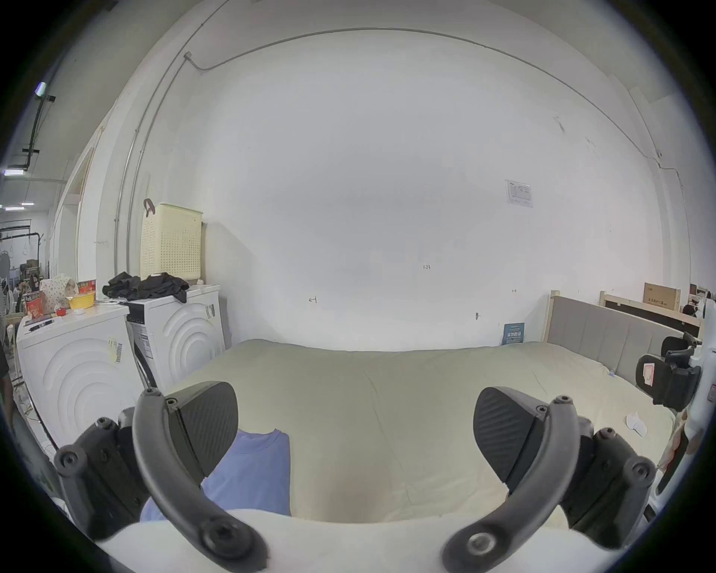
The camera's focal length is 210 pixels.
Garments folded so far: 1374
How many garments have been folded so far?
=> 1374 garments
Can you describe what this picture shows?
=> A fisheye view past two dark gripper jaws shows a bed with a pale cover and a folded blue cloth on it, with white front-loading machines to the left and a white wall behind.
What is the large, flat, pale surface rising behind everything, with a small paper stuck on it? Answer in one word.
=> Wall
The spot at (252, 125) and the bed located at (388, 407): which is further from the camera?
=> The spot at (252, 125)
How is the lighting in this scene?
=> Bright and fairly even
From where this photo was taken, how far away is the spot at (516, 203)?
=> 1.036 m
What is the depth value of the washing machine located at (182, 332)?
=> 0.793 m
